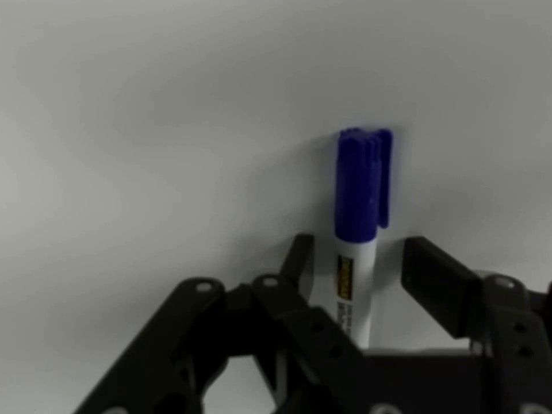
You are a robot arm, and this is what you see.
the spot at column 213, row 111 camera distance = 5.6 in
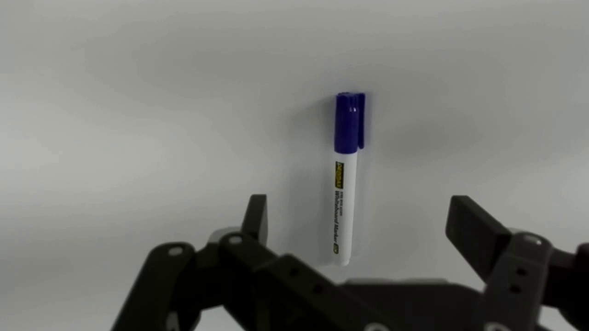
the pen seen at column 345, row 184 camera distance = 9.2 in
